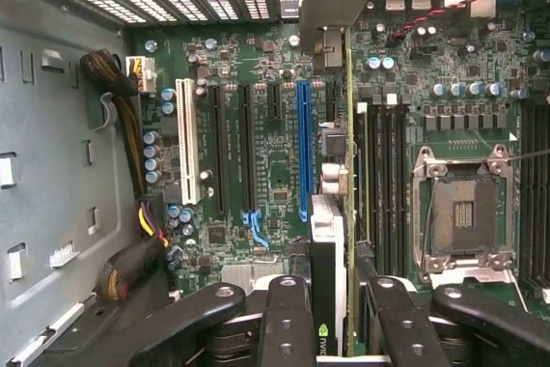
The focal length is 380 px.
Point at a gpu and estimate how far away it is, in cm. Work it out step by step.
Location: (329, 262)
Opposite edges: (312, 275), (345, 274)
Apparent size = sqrt((345 - 312)^2 + (275 - 274)^2) = 33 px
True size: about 1.1 cm
Depth = focal length * true size / apparent size = 380 * 1.1 / 33 = 12.7 cm
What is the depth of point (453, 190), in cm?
27.9
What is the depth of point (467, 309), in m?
0.093
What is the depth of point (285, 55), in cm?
27.0
